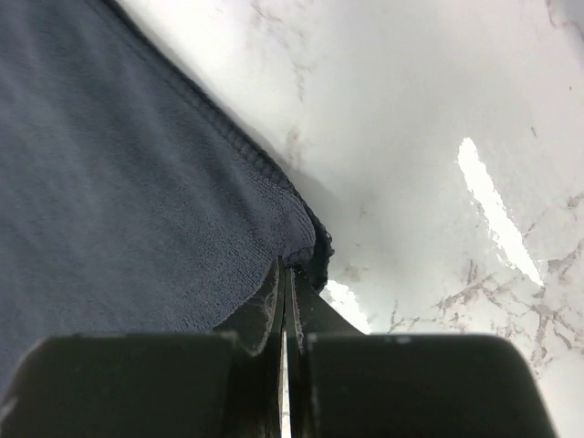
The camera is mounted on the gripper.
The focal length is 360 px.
Input: Tell me which of the spot at pixel <396, 99> and the spot at pixel <329, 255> is more distant from the lens.
Output: spot at pixel <329, 255>
Input: Say the depth of the spot at pixel <111, 164>. I need it in centimetres. A rough figure will do.
Output: 18
Input: How far does the spot at pixel <98, 238> lie from the point of view of this shot in centimetres? A rough figure will do.
Output: 20
Input: How far is the spot at pixel <98, 238> to the spot at pixel <251, 83> in centimetres? A rough figure will do.
Output: 12
Input: Range to the spot at pixel <251, 83> in centimetres? A rough figure will do.
Output: 15
Input: How far into the scene is the spot at pixel <478, 213>, counting from the camera in centimetres? A rough figure will do.
Output: 14
Input: Could you check if the spot at pixel <196, 153> is closer to the camera than 40 cm?
Output: Yep
